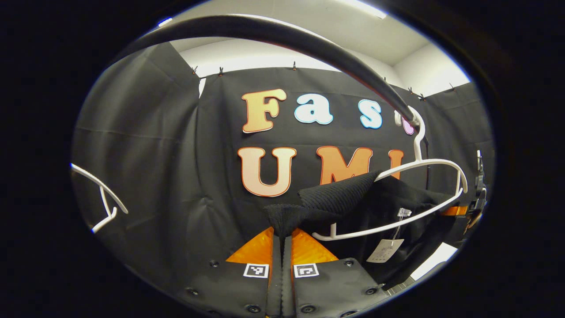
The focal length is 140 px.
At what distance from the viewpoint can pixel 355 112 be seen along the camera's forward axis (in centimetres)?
83.8

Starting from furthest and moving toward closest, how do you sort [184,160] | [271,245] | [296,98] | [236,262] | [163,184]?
1. [296,98]
2. [184,160]
3. [163,184]
4. [271,245]
5. [236,262]

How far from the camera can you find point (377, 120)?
32.13 inches

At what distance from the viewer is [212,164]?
741 mm

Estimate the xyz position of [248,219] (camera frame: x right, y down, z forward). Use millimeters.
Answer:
(-212, 416, 800)

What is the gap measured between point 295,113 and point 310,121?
0.11m

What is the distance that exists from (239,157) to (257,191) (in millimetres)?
245

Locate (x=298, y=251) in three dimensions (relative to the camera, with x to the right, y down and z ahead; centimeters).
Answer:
(1.3, 8.2, 9.0)

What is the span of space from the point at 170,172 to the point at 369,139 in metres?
1.19

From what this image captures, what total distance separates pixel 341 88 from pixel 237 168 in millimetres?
991

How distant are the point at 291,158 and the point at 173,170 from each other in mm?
648

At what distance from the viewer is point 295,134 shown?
80.5 centimetres

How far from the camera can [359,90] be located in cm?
86.3

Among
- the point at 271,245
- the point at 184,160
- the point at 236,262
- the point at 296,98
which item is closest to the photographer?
the point at 236,262

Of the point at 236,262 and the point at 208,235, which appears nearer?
the point at 236,262

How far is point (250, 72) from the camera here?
927mm

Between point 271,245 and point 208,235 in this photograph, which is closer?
point 271,245

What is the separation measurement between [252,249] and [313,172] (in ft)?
2.44

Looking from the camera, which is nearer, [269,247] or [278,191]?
[269,247]

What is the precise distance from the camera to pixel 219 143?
77.8 cm

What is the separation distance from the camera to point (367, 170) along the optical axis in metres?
0.80

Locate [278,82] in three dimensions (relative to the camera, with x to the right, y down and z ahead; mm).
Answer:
(-25, -662, 908)

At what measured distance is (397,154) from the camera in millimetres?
799
